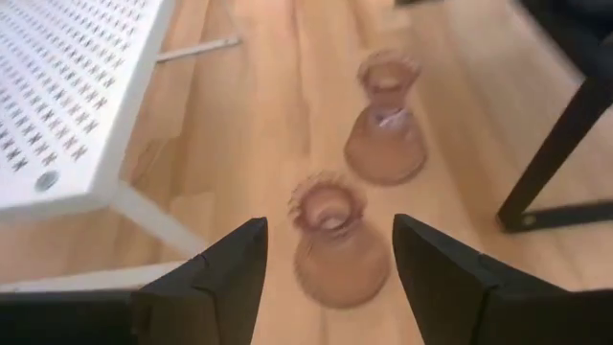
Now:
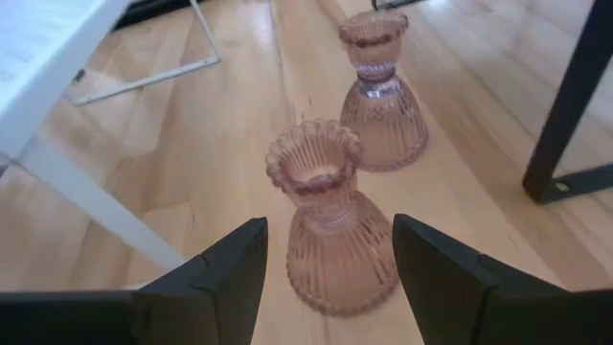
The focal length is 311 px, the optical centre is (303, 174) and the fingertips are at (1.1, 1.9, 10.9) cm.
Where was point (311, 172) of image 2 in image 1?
[321, 208]
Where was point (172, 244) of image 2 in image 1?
[198, 232]
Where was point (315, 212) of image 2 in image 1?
[322, 242]
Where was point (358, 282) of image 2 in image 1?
[353, 285]
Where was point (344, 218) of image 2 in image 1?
[345, 240]
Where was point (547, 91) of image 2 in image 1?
[541, 124]
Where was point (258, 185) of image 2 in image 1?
[273, 182]
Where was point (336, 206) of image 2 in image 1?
[340, 235]
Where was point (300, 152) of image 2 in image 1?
[314, 195]
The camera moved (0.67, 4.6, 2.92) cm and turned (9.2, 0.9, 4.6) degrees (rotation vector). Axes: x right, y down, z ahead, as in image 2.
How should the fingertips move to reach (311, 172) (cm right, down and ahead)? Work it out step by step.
Match in image 1: (321, 208)
Lens distortion: small
With the camera's turn undone = (321, 208) rotated by (-9.2, -0.9, -4.6) degrees = (321, 258)
Parallax in y = 258 - 172 = 86 px
Pixels from centre = 258 - 174 = 84 px
Depth = (focal length * move down - pixels from centre * move ahead) / parallax = (311 * 4.6 - 84 * 2.92) / 86 = (1430.6 - 245.28) / 86 = 1185.32 / 86 = 13.8 cm
Right of the camera = (x - centre x) * depth / focal length = (311 - 303) * 13.8 / 311 = 0.4 cm
Down from the camera = (y - centre y) * depth / focal length = (172 - 174) * 13.8 / 311 = -0.1 cm
From the fingertips = (right, down, depth) - fingertips = (0.4, -0.1, 13.8) - (1.1, 1.9, 10.9) = (-0.7, -2.0, 2.9) cm
Between the fingers? no
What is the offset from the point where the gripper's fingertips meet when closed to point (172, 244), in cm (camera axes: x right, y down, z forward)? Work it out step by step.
Match in image 1: (198, 232)
Lens distortion: small
With the camera's turn undone = (198, 232) rotated by (-9.2, -0.9, -4.6) degrees = (195, 295)
Parallax in y = 295 - 244 = 51 px
Pixels from centre = 295 - 174 = 121 px
Depth = (focal length * move down - pixels from centre * move ahead) / parallax = (311 * 4.6 - 121 * 2.92) / 51 = (1430.6 - 353.32) / 51 = 1077.28 / 51 = 21.1 cm
Right of the camera = (x - centre x) * depth / focal length = (172 - 303) * 21.1 / 311 = -8.9 cm
Down from the camera = (y - centre y) * depth / focal length = (244 - 174) * 21.1 / 311 = 4.7 cm
From the fingertips = (right, down, depth) - fingertips = (-8.9, 4.7, 21.1) - (1.1, 1.9, 10.9) = (-10.0, 2.8, 10.2) cm
Between the fingers? no
